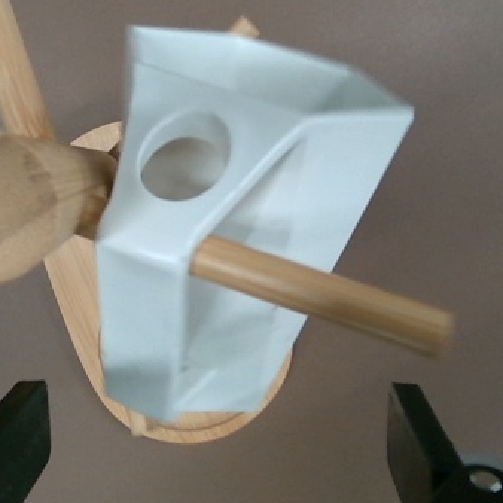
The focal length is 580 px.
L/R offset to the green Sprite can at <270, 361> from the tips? Not in this picture.
